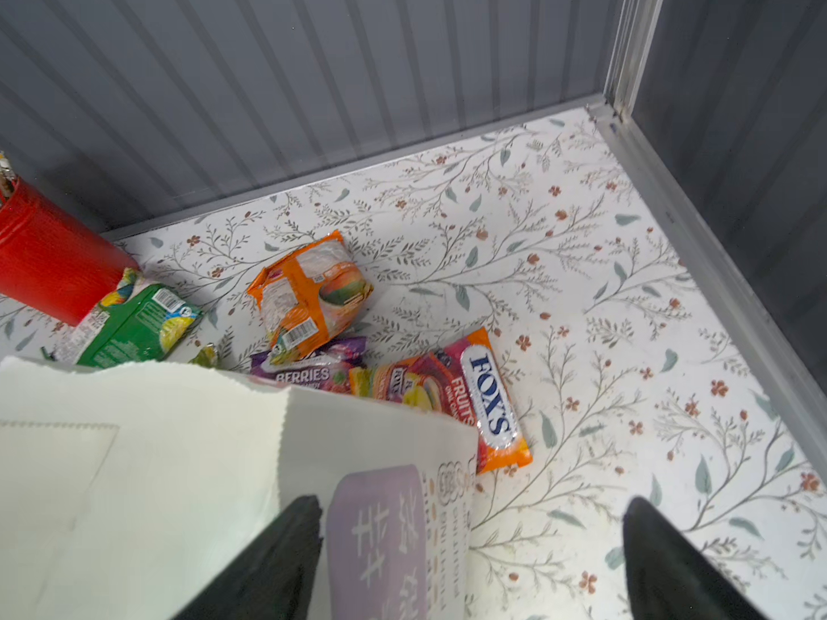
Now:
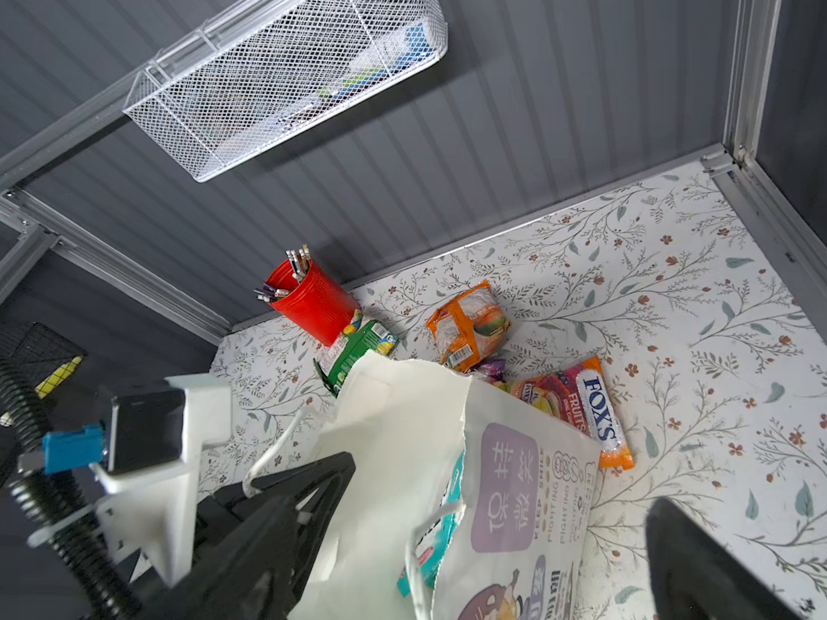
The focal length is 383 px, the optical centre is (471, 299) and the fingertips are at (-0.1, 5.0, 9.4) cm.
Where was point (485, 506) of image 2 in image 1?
out of view
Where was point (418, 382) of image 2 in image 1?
[174, 413]
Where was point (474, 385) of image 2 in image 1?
[297, 410]
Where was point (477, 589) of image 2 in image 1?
out of view
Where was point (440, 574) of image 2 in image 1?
out of view
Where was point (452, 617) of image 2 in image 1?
out of view
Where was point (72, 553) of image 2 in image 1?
out of view
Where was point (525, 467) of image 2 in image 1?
[407, 525]
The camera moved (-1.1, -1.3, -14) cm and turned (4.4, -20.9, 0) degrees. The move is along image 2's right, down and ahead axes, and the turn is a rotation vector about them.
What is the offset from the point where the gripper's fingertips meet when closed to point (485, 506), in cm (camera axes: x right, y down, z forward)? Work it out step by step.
Same point in image 1: out of view, so can't triangulate
Depth ≈ 24.6 cm
Right of the camera ≈ 0.9 cm
Down from the camera ≈ 12.4 cm
Offset = (right, down, depth) − fingertips = (0.9, 12.4, 24.6) − (-0.1, 5.0, 9.4) = (1.0, 7.4, 15.2) cm
Is that point where the fingertips would close? no
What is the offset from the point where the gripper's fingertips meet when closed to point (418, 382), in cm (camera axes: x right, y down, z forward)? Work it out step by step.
Same point in image 1: (174, 413)
Lens distortion: small
With the camera's turn undone = (174, 413) rotated by (-4.4, 20.9, 0) degrees = (351, 423)
Disparity in x = 351 − 418 = -67 px
Pixels from centre = 351 − 471 = -120 px
Depth = (focal length × move right − pixels from centre × move ahead) / disparity = (383 × (-1.1) − (-120) × (-14)) / (-67) = (-421.3 − 1680) / (-67) = -2101.3 / (-67) = 31.4 cm
Right of the camera ≈ -4.3 cm
Down from the camera ≈ 6.3 cm
Offset = (right, down, depth) − fingertips = (-4.3, 6.3, 31.4) − (-0.1, 5.0, 9.4) = (-4.2, 1.3, 22.0) cm
Is that point where the fingertips would close? no
